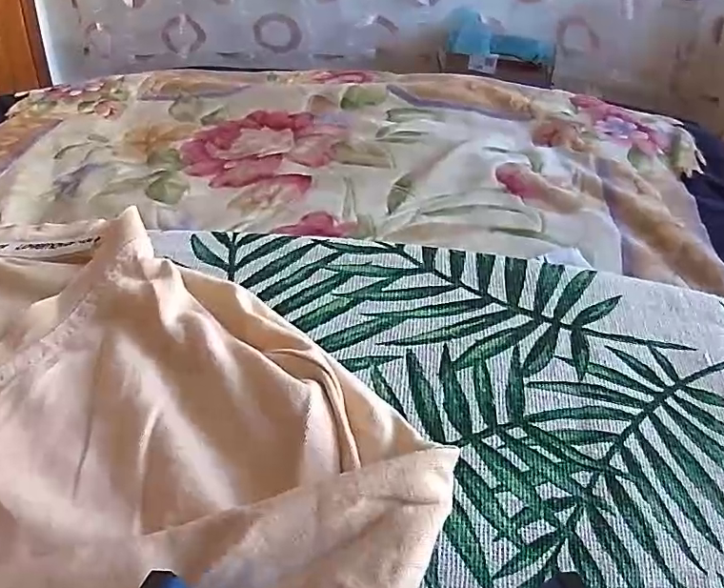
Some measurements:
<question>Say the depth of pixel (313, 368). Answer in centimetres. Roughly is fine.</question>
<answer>15 cm</answer>
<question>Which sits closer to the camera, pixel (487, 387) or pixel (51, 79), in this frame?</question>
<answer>pixel (487, 387)</answer>
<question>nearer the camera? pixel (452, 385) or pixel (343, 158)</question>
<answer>pixel (452, 385)</answer>
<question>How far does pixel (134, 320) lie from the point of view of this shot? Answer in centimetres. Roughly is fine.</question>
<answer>17 cm</answer>
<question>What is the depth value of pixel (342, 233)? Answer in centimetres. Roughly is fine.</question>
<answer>69 cm</answer>
